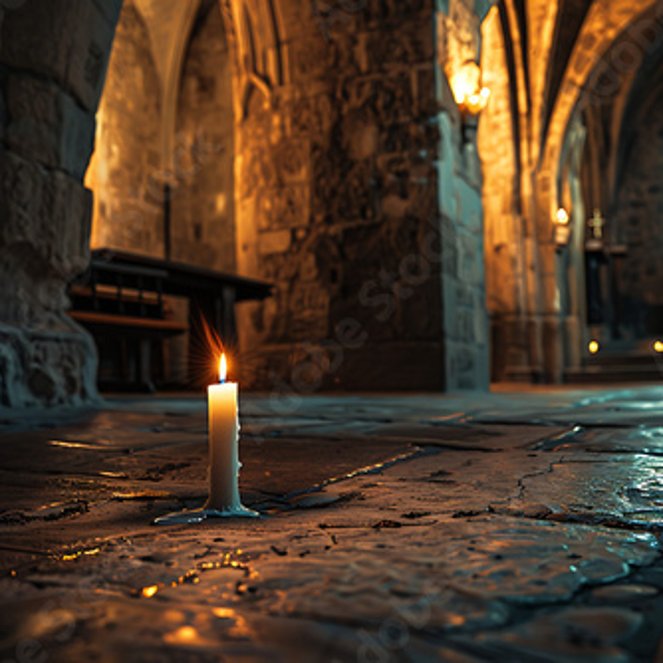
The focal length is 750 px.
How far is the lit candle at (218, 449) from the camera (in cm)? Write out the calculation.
Edges: (224, 354), (156, 524)
Physical size ≈ 29.9 cm
Size in the image = √((224 - 156)² + (524 - 354)²) = 183 px
Depth = focal length · physical size / size in the image = 750 · 29.9 / 183 = 122.5 cm
